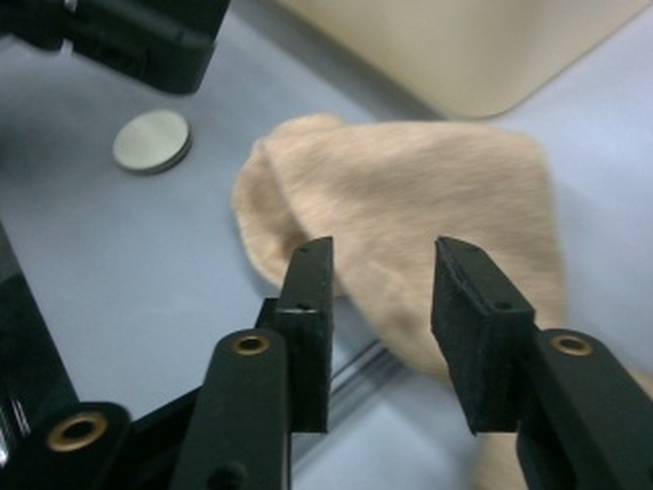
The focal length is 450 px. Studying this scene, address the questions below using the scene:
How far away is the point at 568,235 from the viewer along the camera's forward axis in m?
0.157

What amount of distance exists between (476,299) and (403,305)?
0.047m

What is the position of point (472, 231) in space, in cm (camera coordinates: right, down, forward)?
(4.6, -0.4, 13.7)

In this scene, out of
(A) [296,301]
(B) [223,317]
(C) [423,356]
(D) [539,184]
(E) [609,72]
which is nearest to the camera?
(A) [296,301]

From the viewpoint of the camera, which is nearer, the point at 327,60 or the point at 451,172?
the point at 451,172

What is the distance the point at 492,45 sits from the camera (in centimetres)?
15.7

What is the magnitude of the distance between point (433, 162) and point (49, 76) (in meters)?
0.229

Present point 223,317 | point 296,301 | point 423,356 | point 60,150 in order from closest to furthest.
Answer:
point 296,301
point 423,356
point 223,317
point 60,150

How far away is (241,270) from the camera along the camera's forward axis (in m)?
0.168

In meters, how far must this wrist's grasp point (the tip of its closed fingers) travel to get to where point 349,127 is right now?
0.053

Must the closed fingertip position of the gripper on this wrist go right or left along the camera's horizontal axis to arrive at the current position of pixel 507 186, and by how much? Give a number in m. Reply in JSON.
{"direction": "right", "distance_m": 0.041}

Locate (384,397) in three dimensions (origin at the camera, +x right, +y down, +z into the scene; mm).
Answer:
(18, 47, 136)

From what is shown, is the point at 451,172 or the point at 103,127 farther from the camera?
the point at 103,127

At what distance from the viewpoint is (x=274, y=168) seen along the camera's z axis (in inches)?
5.31

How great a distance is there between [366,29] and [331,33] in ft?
0.101

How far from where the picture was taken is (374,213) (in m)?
0.137

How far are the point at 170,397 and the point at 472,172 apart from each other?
0.119 m

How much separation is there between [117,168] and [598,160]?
0.679 ft

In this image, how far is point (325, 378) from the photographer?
74 millimetres

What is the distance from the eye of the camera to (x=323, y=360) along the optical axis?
0.073m

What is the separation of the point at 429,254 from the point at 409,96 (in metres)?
0.093

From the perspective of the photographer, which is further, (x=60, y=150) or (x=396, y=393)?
(x=60, y=150)

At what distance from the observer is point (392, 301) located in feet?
0.389

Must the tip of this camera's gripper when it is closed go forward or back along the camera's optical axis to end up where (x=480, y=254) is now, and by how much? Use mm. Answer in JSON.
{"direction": "back", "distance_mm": 22}

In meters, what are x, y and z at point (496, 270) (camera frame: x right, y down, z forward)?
(0.032, 0.005, 0.083)

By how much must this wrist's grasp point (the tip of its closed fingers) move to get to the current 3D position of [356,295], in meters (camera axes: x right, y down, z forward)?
(-0.006, 0.008, 0.017)

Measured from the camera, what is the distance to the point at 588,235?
156mm
